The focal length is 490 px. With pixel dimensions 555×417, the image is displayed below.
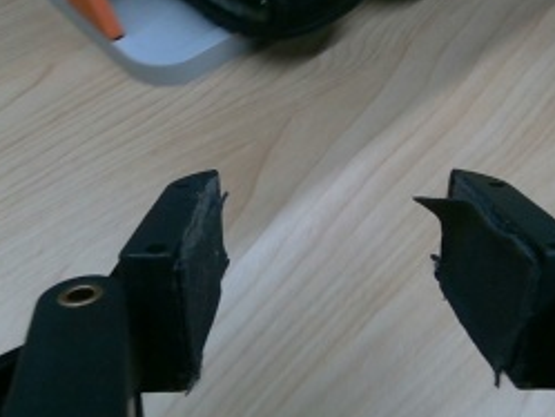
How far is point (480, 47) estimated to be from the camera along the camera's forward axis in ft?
0.79

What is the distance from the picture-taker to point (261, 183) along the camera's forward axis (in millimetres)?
194

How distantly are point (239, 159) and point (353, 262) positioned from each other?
64 millimetres

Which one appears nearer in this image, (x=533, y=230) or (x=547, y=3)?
(x=533, y=230)

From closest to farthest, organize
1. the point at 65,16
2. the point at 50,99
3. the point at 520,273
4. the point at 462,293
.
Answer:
the point at 520,273
the point at 462,293
the point at 50,99
the point at 65,16

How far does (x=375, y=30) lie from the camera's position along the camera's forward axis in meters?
0.25

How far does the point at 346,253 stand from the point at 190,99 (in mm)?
100

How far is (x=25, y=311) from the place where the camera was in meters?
0.17

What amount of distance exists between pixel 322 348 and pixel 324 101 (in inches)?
4.44

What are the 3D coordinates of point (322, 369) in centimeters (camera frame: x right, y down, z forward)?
(1.5, 5.2, 15.5)

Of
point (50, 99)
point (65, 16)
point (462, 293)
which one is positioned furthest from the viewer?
point (65, 16)

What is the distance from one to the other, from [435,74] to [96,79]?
0.518ft

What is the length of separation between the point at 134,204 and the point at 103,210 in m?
0.01

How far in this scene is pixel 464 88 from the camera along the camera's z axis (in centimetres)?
22.6

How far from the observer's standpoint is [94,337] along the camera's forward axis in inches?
2.59

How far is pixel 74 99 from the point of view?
217 millimetres

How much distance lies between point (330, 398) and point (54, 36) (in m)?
0.21

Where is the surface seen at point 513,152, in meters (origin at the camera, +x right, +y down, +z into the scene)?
(0.103, -0.024, 0.205)

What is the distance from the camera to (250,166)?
0.653 feet

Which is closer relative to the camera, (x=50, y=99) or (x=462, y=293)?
(x=462, y=293)

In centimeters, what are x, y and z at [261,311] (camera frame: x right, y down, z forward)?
(-0.5, 3.5, 16.6)

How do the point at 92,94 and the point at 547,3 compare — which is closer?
the point at 92,94

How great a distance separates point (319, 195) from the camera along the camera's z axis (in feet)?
0.63
